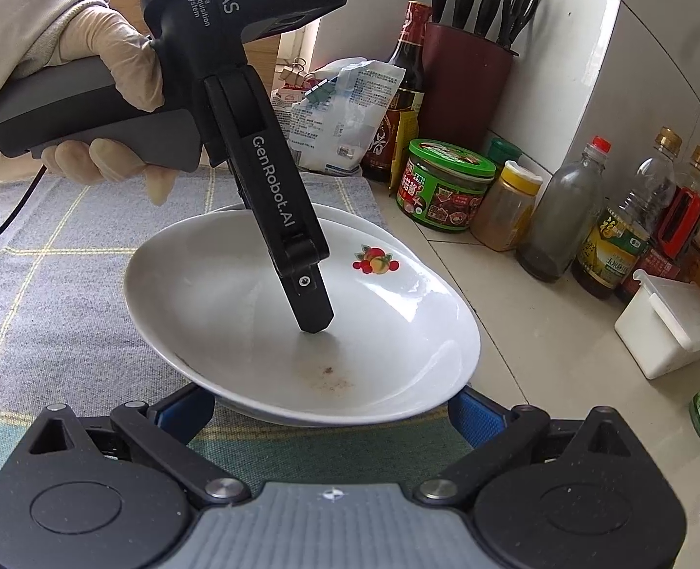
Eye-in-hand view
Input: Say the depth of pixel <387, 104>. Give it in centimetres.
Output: 39.0cm
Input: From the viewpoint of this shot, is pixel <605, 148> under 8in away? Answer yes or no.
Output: no
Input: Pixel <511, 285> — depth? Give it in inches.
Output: 13.9in
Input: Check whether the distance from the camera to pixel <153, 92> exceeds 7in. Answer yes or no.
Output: no
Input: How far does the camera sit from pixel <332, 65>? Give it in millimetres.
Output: 427mm
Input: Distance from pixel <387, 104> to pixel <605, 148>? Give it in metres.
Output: 0.253m
